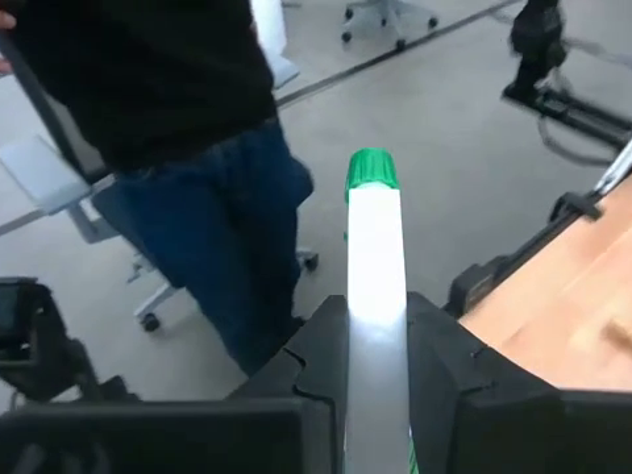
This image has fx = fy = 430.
Need depth of the point at (x=311, y=231) from the camera. Roughly is fine. Don't use digits.
Answer: One hundred eighty centimetres
I want to know how far the point at (x=437, y=349) is from the camera. Roughly is fine. Don't use digits.
Answer: Seven centimetres
In three-dimensional space, how far apart are the point at (x=437, y=349) and the point at (x=358, y=46)? Roughly is fine. Don't use digits.
Answer: Three hundred sixteen centimetres
Where along the depth axis is the point at (x=497, y=67), counting from the camera? Roughly is fine. Don't use digits.
Answer: Two hundred fifty-eight centimetres
Could you figure out which of the point at (x=3, y=240) and the point at (x=332, y=406) is farther away?
Answer: The point at (x=3, y=240)
